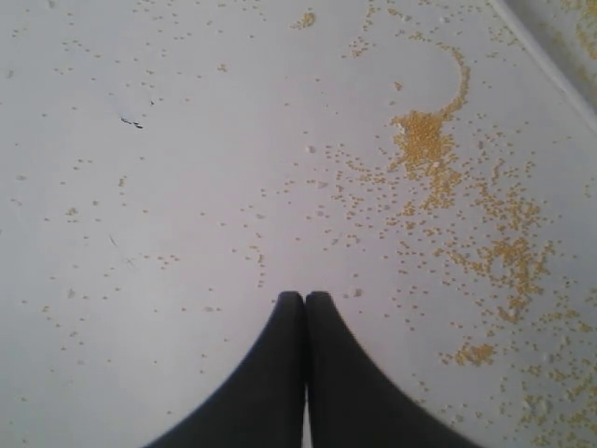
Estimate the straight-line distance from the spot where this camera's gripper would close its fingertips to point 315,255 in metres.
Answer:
0.133

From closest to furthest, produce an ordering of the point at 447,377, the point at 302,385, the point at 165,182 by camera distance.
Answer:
the point at 302,385
the point at 447,377
the point at 165,182

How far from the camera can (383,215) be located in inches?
10.02

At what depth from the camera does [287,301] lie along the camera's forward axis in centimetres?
10.9

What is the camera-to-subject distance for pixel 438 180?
25.6 cm

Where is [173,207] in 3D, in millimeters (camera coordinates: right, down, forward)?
(-71, 2, 259)

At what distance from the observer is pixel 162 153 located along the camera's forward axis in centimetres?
26.5

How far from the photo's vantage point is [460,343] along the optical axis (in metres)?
0.242

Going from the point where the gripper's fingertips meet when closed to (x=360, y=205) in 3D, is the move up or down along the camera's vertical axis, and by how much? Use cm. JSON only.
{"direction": "up", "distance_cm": 3.0}

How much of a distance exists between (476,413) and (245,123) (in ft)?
0.649

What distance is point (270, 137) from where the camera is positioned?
0.867 feet

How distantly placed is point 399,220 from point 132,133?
161 mm

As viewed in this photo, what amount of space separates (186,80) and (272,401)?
0.235 m

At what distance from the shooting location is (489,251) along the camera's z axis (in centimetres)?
24.9

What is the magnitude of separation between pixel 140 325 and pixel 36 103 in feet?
0.473

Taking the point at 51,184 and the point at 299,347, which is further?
the point at 51,184

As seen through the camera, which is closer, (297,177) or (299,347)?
(299,347)

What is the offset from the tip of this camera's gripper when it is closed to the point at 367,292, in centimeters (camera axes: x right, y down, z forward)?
(3.6, 1.6, 12.9)

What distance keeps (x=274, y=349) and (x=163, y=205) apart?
0.620 ft

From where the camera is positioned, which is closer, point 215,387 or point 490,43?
point 215,387

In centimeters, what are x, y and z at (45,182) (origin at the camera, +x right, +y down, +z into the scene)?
(-14.4, -1.2, 26.5)

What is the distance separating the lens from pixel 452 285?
0.247m

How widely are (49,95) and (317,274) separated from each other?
0.189 metres

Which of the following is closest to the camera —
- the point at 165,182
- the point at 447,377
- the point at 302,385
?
the point at 302,385

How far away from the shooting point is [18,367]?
0.249 m

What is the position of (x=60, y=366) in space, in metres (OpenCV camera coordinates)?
(-0.127, 0.087, 0.248)

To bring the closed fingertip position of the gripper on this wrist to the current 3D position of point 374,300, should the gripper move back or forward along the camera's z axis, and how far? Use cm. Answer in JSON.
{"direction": "forward", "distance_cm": 12.8}
